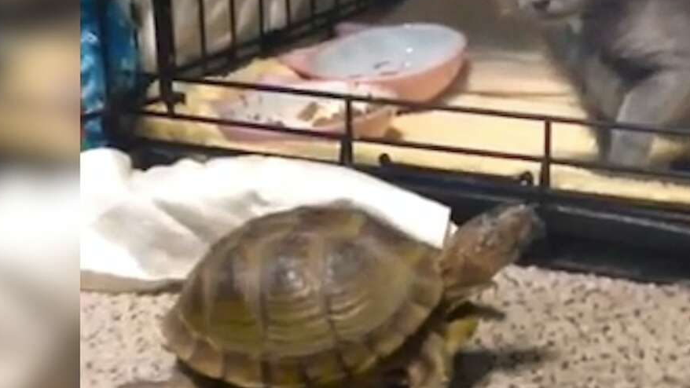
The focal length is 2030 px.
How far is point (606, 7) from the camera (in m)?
1.587
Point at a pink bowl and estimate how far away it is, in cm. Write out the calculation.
Pixel: (333, 126)
Edges: (218, 115), (395, 111)
Size in pixels = √((395 - 218)² + (115 - 111)²) = 177 px
True size ≈ 14.0 cm
Distance from the camera = focal length · true size / size in pixels = 2030 · 14.0 / 177 = 160.6 cm
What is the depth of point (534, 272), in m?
1.426
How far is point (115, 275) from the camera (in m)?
1.403
